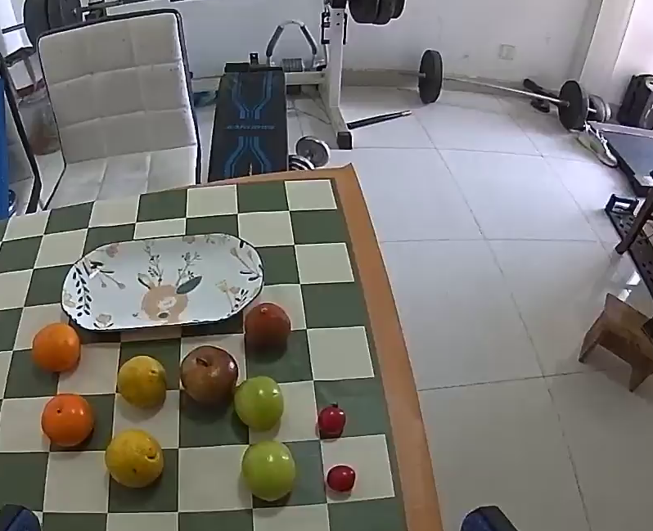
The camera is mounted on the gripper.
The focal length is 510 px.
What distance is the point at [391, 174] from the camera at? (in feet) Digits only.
6.7

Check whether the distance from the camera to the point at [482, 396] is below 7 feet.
yes

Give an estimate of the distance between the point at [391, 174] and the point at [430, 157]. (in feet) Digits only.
0.8

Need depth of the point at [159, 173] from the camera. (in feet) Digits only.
4.2

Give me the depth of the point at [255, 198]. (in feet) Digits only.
2.6

